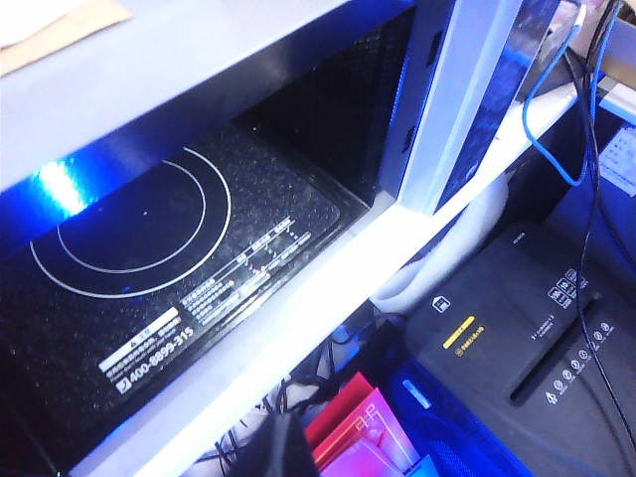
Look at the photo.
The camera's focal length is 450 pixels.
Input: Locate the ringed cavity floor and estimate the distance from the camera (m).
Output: x=150, y=258, 0.356 m
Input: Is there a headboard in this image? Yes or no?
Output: No
